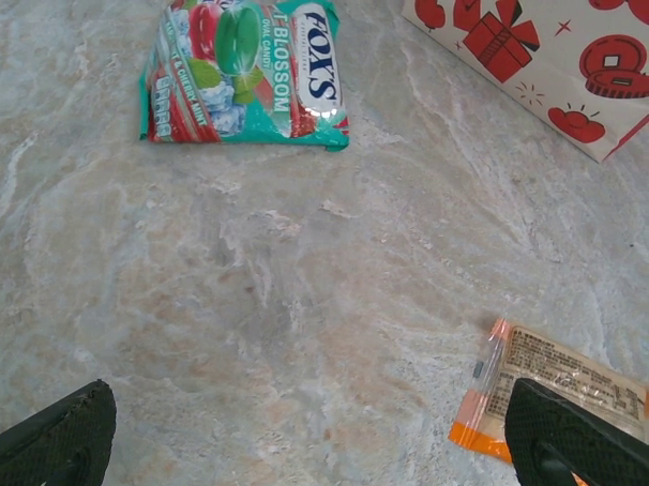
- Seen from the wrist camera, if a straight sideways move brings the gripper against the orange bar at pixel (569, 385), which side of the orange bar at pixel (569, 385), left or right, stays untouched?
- Right
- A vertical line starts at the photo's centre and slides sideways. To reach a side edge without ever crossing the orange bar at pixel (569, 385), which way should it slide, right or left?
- Left
